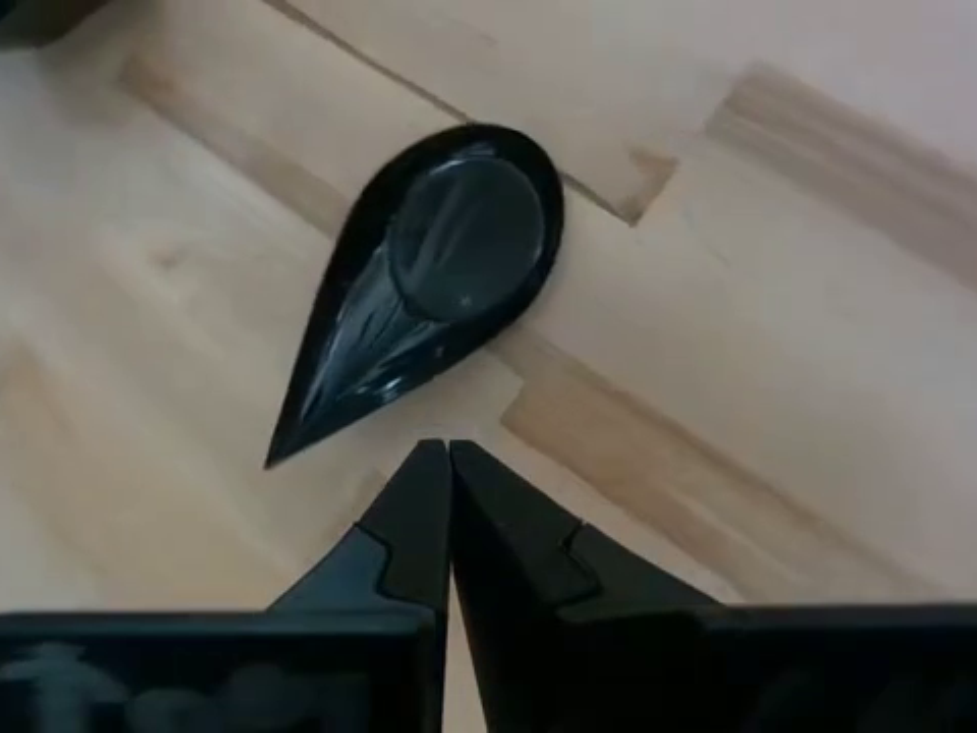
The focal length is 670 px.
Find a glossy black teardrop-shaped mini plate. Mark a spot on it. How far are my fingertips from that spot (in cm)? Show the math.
Where the fingertips would meet: pixel (462, 476), depth ≈ 10.9 cm
Glossy black teardrop-shaped mini plate: pixel (448, 243), depth ≈ 15.8 cm
Ahead = object depth − fingertip depth = 15.8 − 10.9 = 4.9 cm
Right of the fingertips ≈ 0.2 cm
Down from the fingertips ≈ -4.7 cm
Distance = √(ahead² + right² + down²) = √(4.9² + 0.2² + (-4.7)²) = 6.8 cm
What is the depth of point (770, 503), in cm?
14.7
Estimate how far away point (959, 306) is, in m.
0.13
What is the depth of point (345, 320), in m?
0.16
